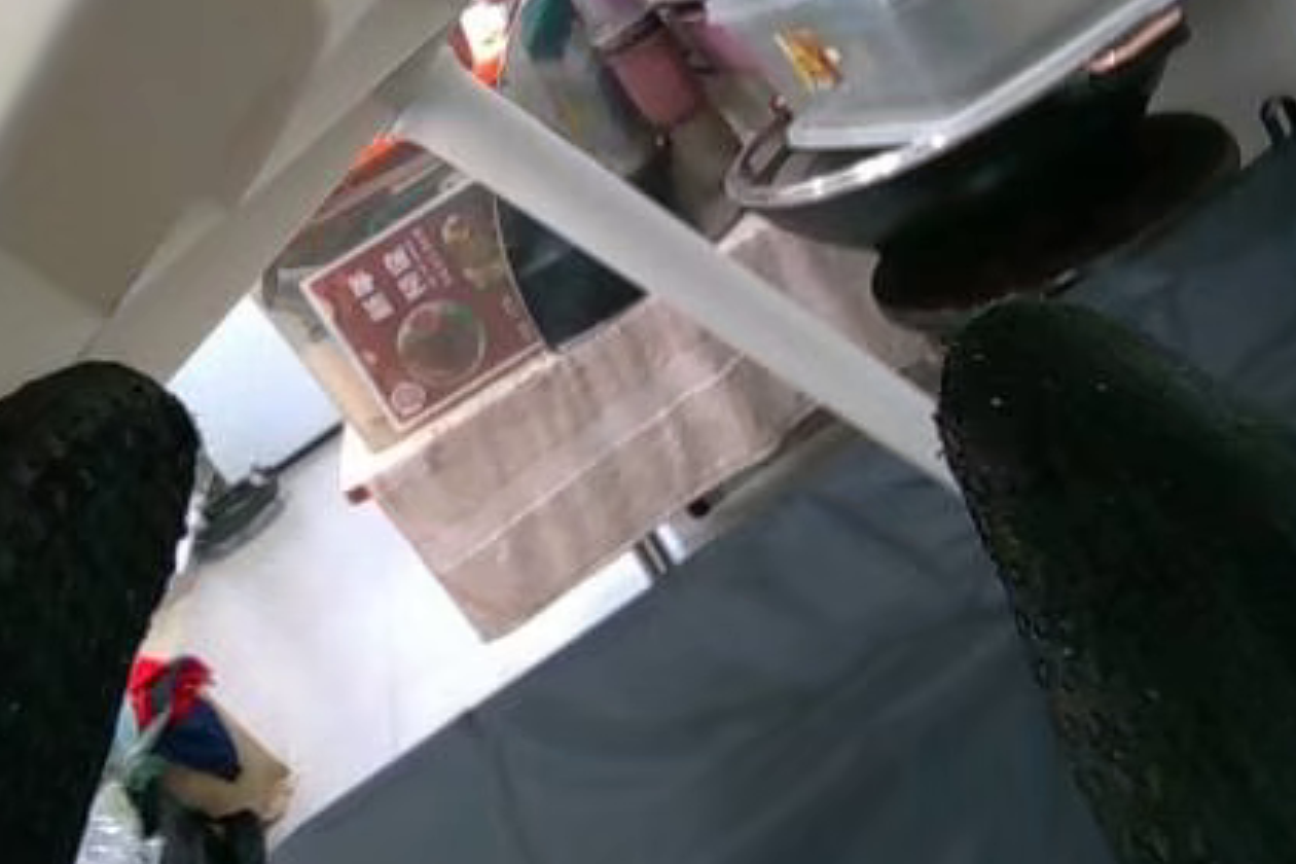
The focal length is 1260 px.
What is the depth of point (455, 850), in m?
0.623
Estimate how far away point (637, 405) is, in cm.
124.6
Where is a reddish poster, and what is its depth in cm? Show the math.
Position in the image: (421, 307)
Edge pixels: (352, 359), (503, 263)
Size in pixels = sqrt((503 - 352)^2 + (359 - 263)^2) = 179 px
Actual size ≈ 17.8 cm
Depth = focal length * actual size / size in pixels = 1260 * 17.8 / 179 = 125.3 cm
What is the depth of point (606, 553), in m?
1.287
